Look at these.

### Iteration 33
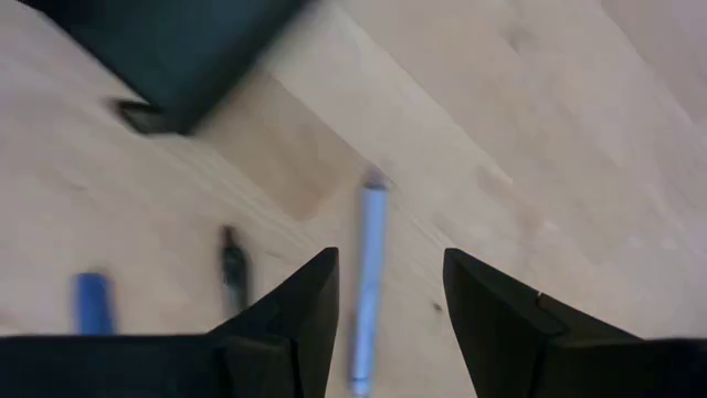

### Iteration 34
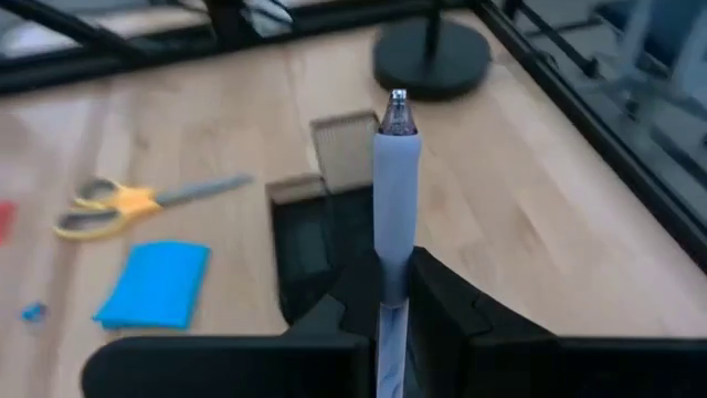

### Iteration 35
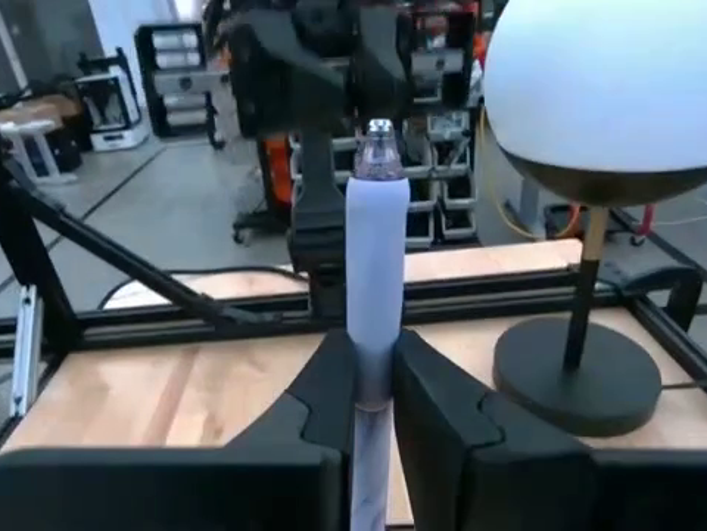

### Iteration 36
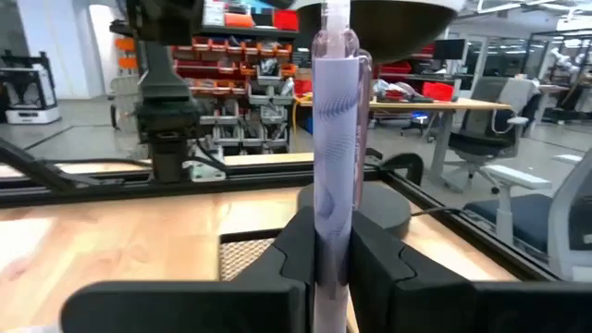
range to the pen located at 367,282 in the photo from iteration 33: 8.0 inches
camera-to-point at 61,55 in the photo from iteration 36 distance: 171.3 inches
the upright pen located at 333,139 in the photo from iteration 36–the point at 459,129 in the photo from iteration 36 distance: 126.1 inches
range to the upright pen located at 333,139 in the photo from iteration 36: 2.9 inches
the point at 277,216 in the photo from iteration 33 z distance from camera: 7.6 inches
